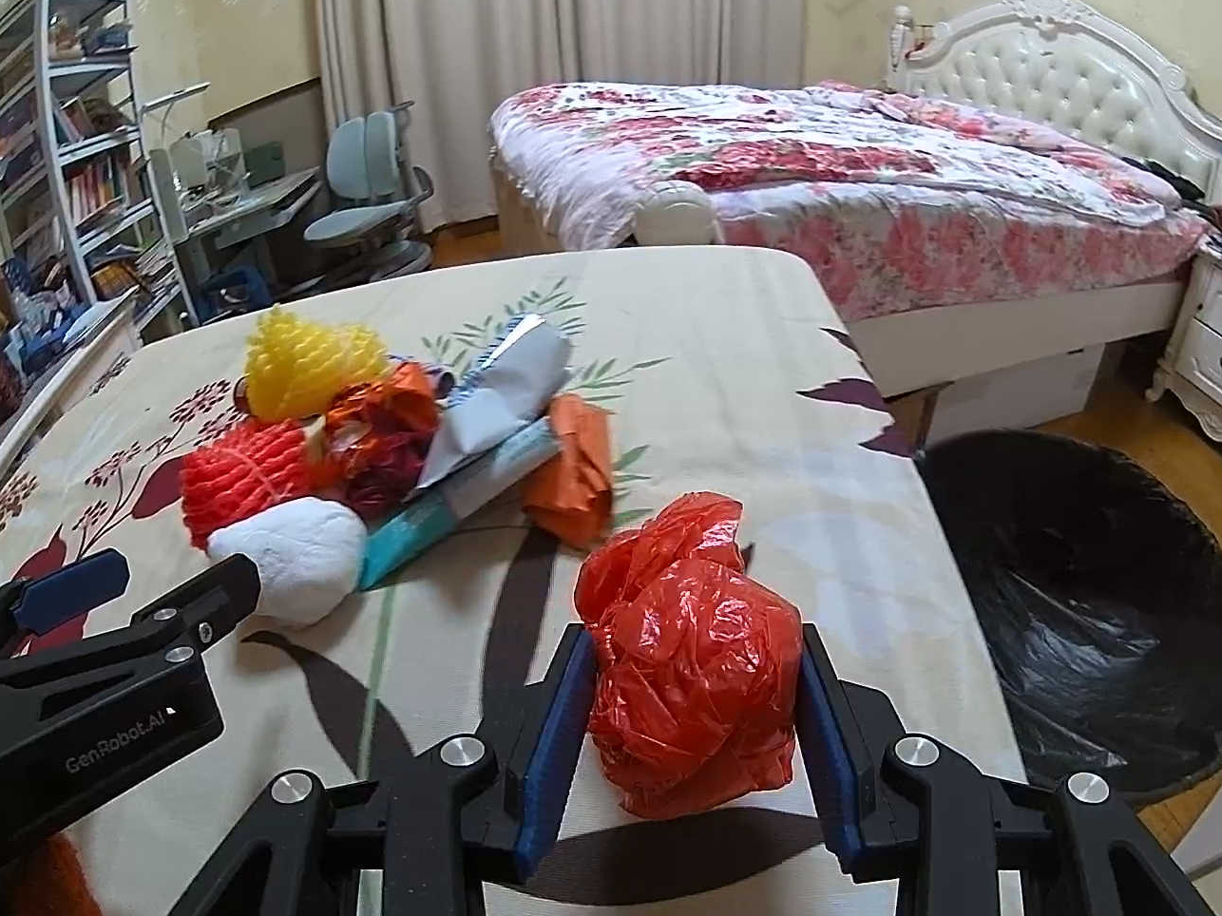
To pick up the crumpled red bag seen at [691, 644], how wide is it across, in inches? It measures about 1.5in.
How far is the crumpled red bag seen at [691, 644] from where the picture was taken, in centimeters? Roughly 10.3cm.
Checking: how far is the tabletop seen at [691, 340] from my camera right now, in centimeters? Its depth is about 32.0cm.
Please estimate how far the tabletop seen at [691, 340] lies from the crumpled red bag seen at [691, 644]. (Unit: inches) roughly 9.6in
